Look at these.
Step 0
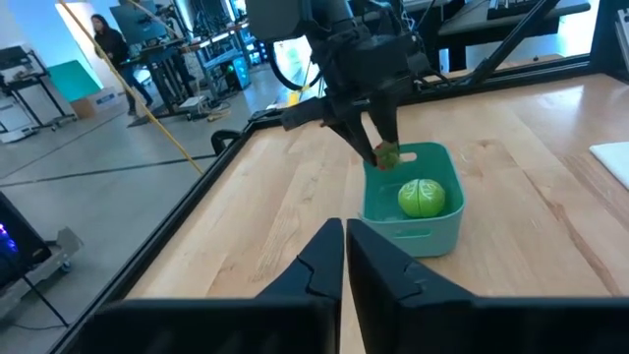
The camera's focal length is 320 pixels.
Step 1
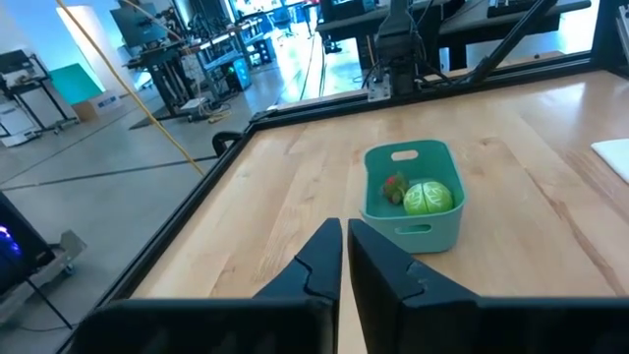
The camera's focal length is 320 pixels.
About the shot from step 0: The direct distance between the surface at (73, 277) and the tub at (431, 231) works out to two hundred twenty-three centimetres.
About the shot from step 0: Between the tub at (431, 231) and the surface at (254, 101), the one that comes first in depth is the tub at (431, 231).
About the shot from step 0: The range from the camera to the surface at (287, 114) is thirty-two centimetres.
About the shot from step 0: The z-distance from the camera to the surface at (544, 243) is thirty-one centimetres.
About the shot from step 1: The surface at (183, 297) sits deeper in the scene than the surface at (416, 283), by thirty centimetres.
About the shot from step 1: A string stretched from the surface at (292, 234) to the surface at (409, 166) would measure eighteen centimetres.
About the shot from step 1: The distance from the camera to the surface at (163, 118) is four hundred forty-seven centimetres.
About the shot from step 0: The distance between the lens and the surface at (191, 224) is forty-nine centimetres.
